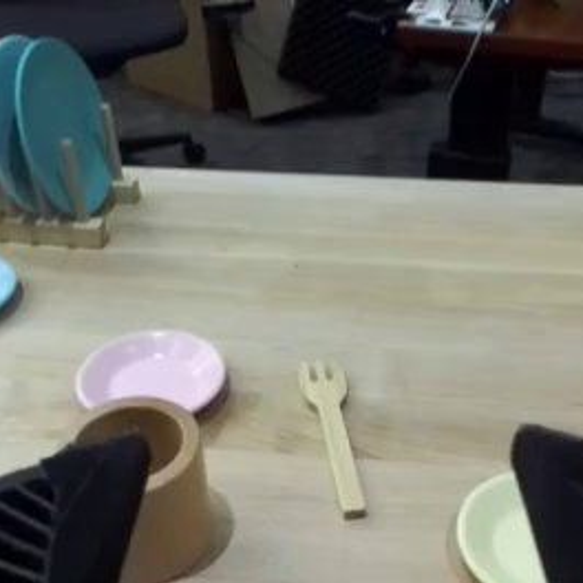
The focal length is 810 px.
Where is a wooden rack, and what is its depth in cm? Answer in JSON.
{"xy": [3, 224], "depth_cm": 55.3}
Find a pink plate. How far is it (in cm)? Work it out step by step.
Position in the image: (151, 363)
Endpoints: (80, 367), (224, 373)
Apparent span = √((224 − 80)² + (373 − 367)²) = 144 px
True span ≈ 7.8 cm
Depth = focal length × true span ÷ apparent span = 810 × 7.8 ÷ 144 = 43.9 cm
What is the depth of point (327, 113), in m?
2.97
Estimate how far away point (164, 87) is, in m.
3.03
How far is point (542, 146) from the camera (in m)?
2.66
